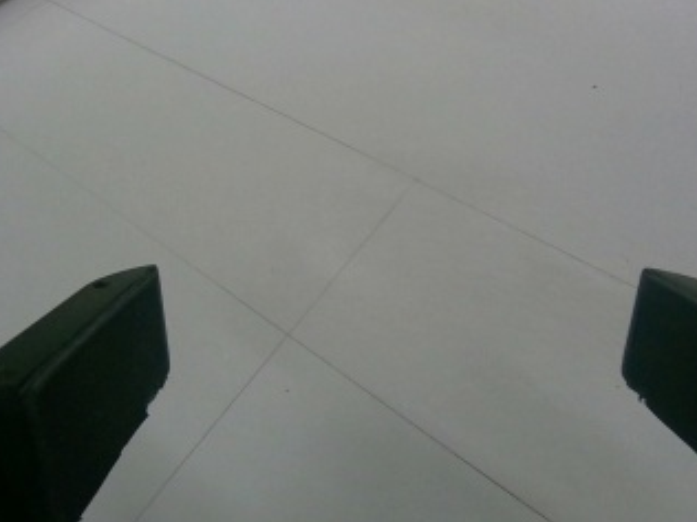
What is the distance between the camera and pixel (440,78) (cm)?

25.6 cm

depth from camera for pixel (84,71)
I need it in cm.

29.0 cm

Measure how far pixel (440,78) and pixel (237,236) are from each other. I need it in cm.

13.7 cm

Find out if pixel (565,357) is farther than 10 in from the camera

Nope

